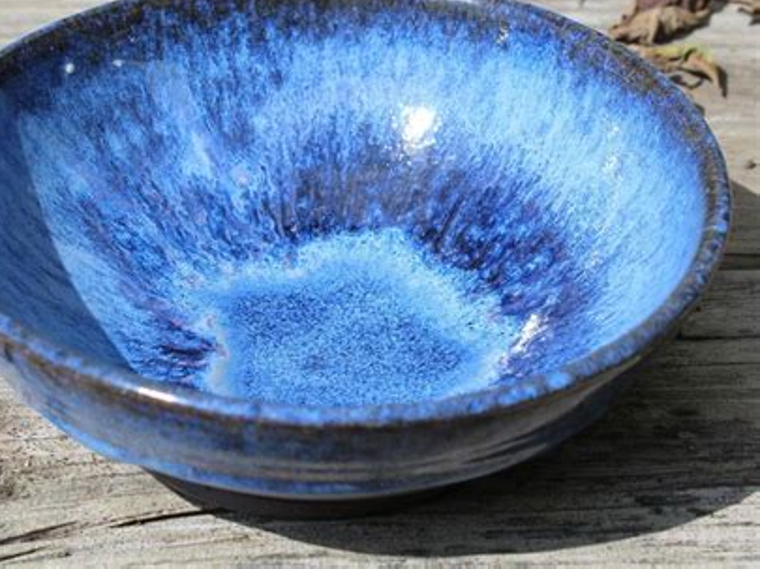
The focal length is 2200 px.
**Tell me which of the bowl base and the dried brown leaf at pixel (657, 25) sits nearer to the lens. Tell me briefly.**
Looks like the bowl base.

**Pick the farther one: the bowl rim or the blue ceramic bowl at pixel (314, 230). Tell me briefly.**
The blue ceramic bowl sits farther back.

